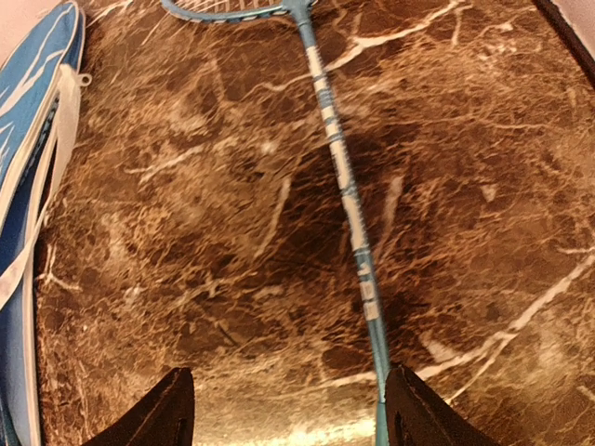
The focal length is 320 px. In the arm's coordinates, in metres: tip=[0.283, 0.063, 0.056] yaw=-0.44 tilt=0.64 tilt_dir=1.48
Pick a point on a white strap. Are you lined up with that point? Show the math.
White strap: at (62, 132)
Going straight down, the gripper lands at: (316, 350)
Gap right in the image ≈ -0.177 m
Gap up in the image ≈ 0.131 m
Image right, in the arm's axes = (cos(yaw), sin(yaw)) = (cos(-0.44), sin(-0.44)) = (0.905, -0.426)
Image up, in the arm's axes = (-sin(yaw), cos(yaw)) = (0.426, 0.905)
Move = gap right * image right + gap up * image up = -0.177 * (0.905, -0.426) + 0.131 * (0.426, 0.905) = (-0.104, 0.194) m
Target = tip + move = (0.283, 0.063) + (-0.104, 0.194) = (0.179, 0.257) m
Length of the move = sqrt((-0.104)^2 + 0.194^2) = 0.220 m
Lined up (within 0.02 m)? 0.220 >= 0.02, so no
